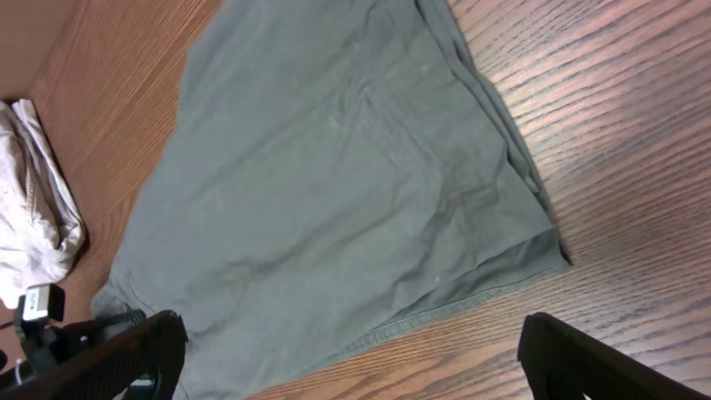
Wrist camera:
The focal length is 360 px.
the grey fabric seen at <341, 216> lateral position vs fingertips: Left by 1.0 centimetres.
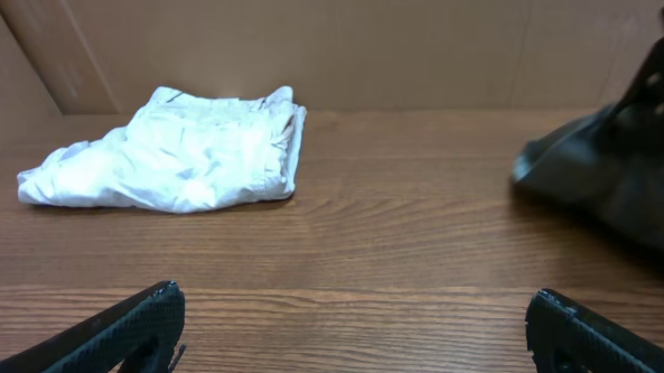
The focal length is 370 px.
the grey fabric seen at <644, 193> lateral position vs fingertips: Right by 21.9 centimetres.
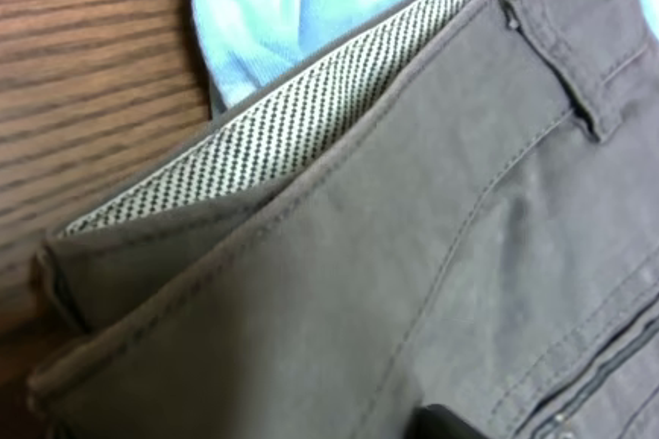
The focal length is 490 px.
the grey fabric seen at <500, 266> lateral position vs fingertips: Right by 5.5 centimetres.
